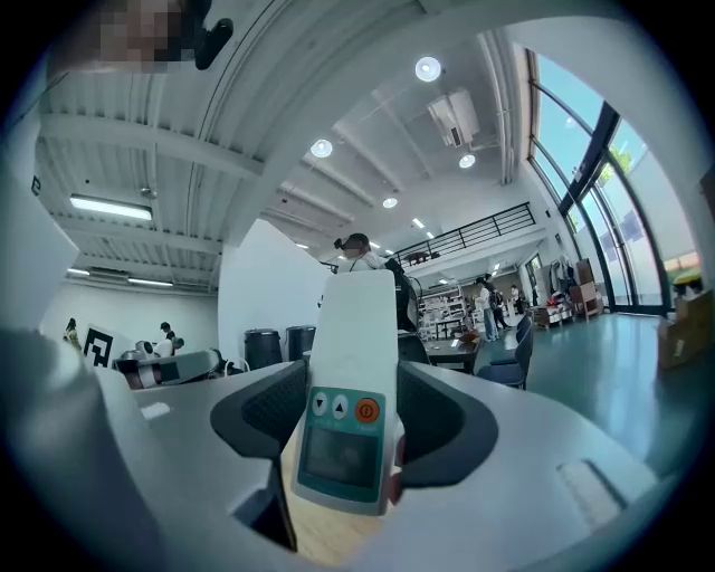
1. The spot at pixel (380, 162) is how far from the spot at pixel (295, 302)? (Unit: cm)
412.7 cm
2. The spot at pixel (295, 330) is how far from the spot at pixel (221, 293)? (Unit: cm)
119.7 cm
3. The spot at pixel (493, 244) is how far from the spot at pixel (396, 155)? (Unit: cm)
335.1 cm
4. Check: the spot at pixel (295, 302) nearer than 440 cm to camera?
yes
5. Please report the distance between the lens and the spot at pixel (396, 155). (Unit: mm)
3767 mm
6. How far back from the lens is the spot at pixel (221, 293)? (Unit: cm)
173.7 cm
